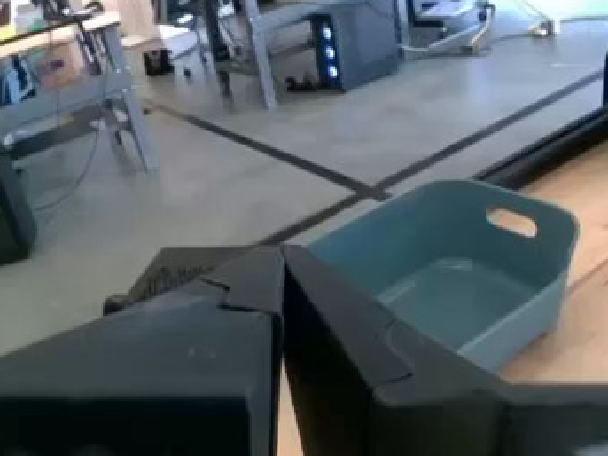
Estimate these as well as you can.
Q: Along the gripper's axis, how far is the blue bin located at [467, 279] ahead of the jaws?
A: The gripper's remaining advance to be level with the blue bin located at [467, 279] is 22.2 cm.
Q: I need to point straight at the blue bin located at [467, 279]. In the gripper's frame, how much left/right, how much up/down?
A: The in-plane displacement from the gripper axis to the blue bin located at [467, 279] amounts to 14.4 cm right and 13.2 cm down.
